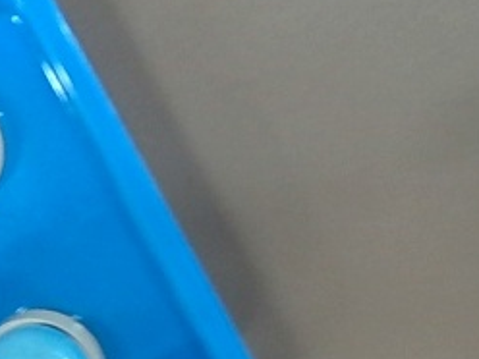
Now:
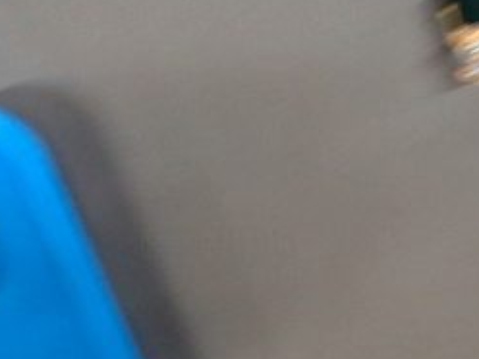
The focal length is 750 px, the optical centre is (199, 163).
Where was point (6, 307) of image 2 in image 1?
[28, 184]
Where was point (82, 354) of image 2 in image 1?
[109, 222]
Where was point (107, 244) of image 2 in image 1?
[123, 101]
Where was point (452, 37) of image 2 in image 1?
out of view
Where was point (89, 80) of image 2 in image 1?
out of view
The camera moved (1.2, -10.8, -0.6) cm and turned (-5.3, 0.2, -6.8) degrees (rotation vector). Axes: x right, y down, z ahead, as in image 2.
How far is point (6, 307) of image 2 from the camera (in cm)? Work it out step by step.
Same point in image 1: (28, 184)
Lens distortion: small
Corrected for the turn = (28, 184) rotated by (5.3, -0.2, 6.8) degrees = (28, 94)
Disparity in y = 94 - 307 = -213 px
Pixels from centre = 94 - 163 = -69 px
Depth = (focal length * move down - pixels from centre * move ahead) / disparity = (750 * (-10.8) - (-69) * (-0.6)) / (-213) = (-8100 - 41.4) / (-213) = -8141.4 / (-213) = 38.2 cm
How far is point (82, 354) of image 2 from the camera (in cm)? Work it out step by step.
Same point in image 1: (109, 222)
Lens distortion: small
Corrected for the turn = (109, 222) rotated by (5.3, -0.2, 6.8) degrees = (104, 141)
Disparity in y = 141 - 354 = -213 px
Pixels from centre = 141 - 163 = -22 px
Depth = (focal length * move down - pixels from centre * move ahead) / disparity = (750 * (-10.8) - (-22) * (-0.6)) / (-213) = (-8100 - 13.2) / (-213) = -8113.2 / (-213) = 38.1 cm
